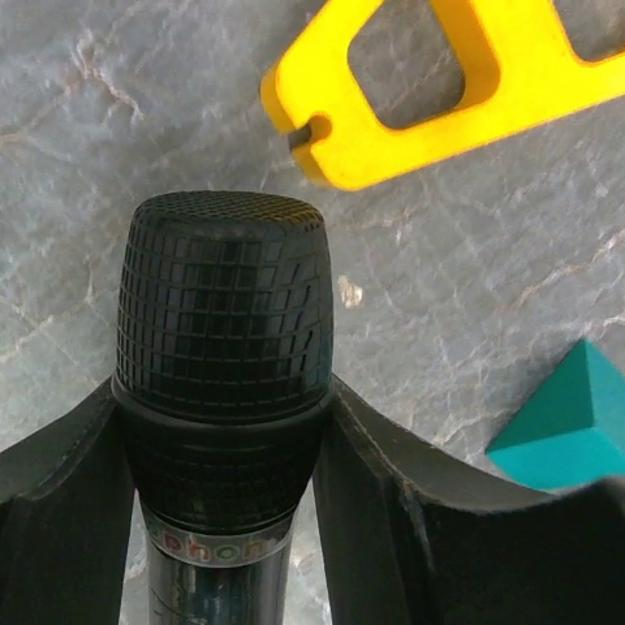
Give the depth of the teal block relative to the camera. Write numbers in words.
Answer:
sixteen centimetres
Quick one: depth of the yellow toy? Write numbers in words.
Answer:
fourteen centimetres
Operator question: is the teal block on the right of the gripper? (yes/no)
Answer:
yes
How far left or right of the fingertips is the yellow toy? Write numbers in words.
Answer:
right by eight centimetres
